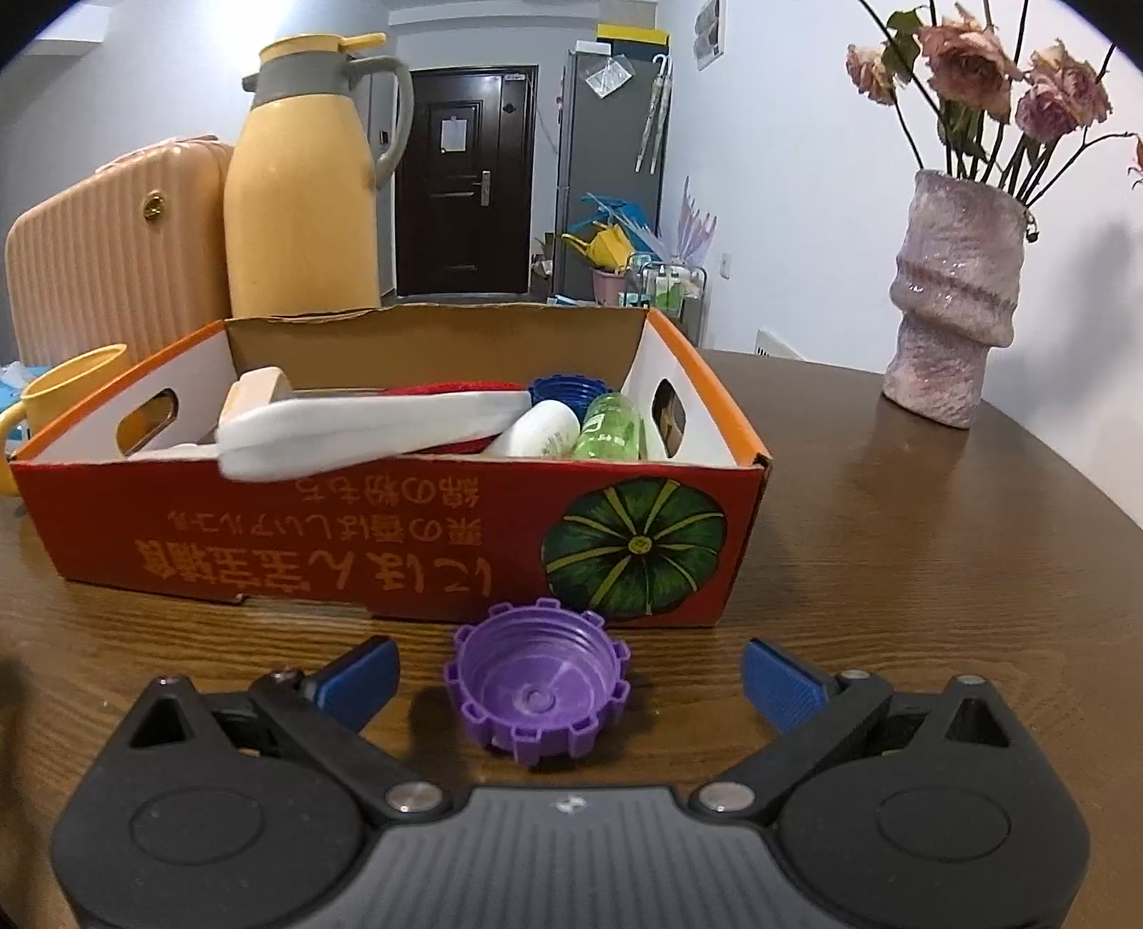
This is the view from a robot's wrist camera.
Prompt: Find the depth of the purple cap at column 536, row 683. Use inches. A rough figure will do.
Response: Approximately 6 in

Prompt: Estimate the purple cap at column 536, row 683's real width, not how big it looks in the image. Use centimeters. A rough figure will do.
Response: Approximately 5 cm

